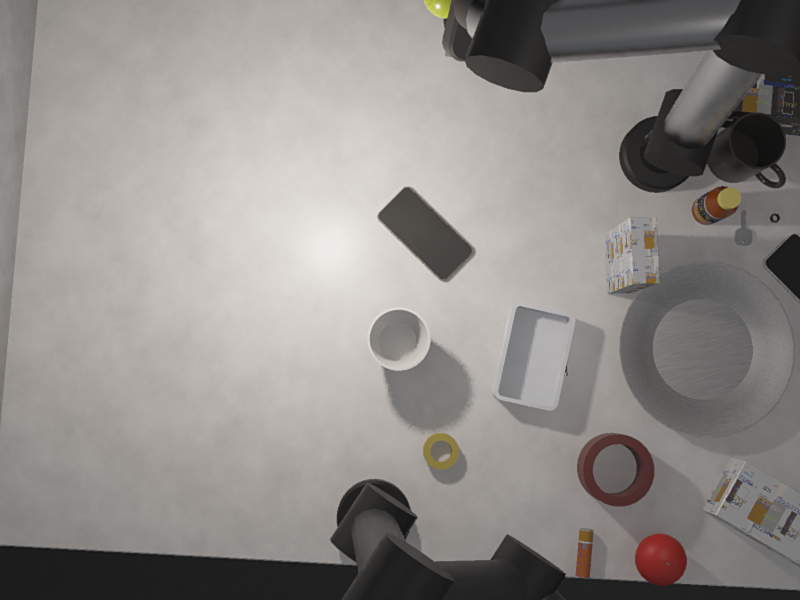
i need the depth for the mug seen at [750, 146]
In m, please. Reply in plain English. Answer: About 1.63m.
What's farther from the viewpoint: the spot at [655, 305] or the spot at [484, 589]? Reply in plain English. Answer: The spot at [655, 305] is deeper.
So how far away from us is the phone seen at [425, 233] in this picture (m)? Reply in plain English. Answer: I'd estimate 1.60m.
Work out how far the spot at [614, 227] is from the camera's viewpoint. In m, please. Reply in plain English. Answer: It's roughly 1.62m from the lens.
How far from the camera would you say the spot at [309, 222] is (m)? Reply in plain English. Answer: Roughly 1.61m from the viewpoint.
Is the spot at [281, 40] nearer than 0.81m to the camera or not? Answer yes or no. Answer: No.
